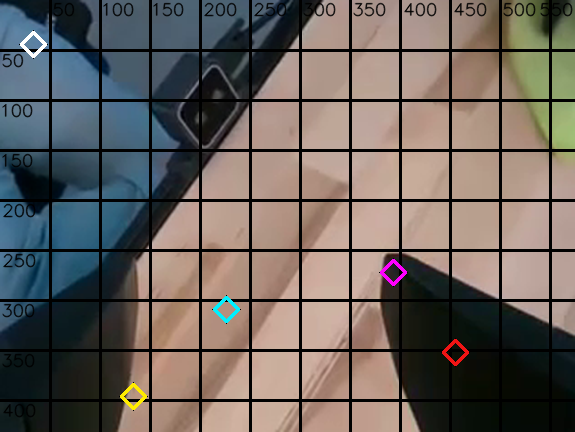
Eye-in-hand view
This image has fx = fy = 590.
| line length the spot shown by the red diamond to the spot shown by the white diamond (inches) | 30.4 |
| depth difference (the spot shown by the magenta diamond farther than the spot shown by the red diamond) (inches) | 0.8 |
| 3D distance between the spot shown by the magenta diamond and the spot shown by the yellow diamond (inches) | 10.5 |
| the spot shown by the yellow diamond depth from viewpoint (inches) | 13.1 |
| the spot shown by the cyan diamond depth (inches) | 13.5 |
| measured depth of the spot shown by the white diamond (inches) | 28.6 |
